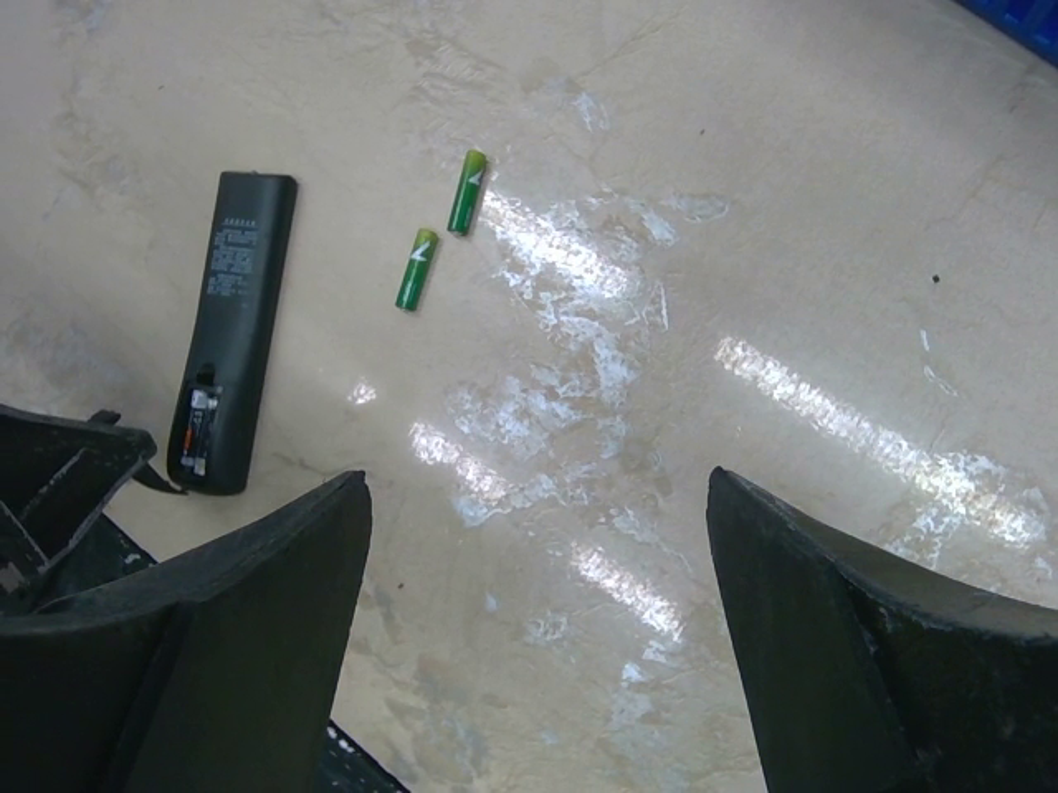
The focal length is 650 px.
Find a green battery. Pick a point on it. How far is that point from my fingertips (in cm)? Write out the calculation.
Where the fingertips would meet: pixel (535, 485), depth ~ 14.9 cm
Green battery: pixel (475, 164), depth ~ 33.6 cm
Ahead = object depth - fingertip depth = 33.6 - 14.9 = 18.7 cm
Right of the fingertips ~ -3.3 cm
Down from the fingertips ~ -14.3 cm
Straight-line distance = sqrt(ahead**2 + right**2 + down**2) = sqrt(18.7**2 + (-3.3)**2 + (-14.3)**2) = 23.8 cm
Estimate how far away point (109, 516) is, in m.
0.395
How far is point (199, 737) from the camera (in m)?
0.075
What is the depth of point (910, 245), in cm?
28.6
